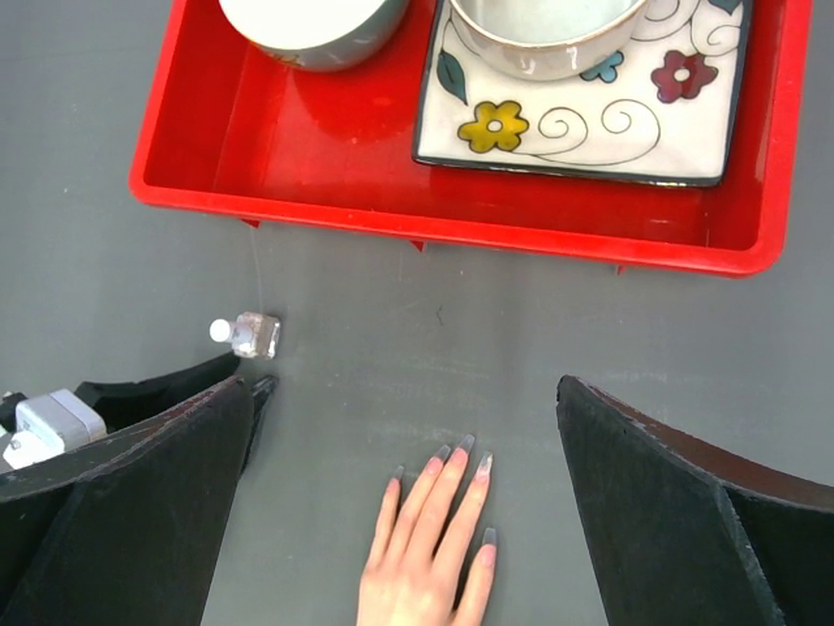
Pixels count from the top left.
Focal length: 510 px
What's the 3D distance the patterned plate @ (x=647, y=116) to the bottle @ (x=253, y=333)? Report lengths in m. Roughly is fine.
0.32 m
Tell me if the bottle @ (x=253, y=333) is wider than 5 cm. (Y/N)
N
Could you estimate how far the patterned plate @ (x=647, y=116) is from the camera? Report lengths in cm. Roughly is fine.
35 cm
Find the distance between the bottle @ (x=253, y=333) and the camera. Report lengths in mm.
395 mm
